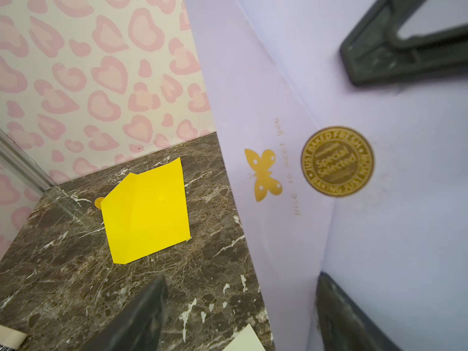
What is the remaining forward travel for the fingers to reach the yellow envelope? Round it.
27 cm.
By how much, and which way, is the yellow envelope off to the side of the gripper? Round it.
19 cm to the left.
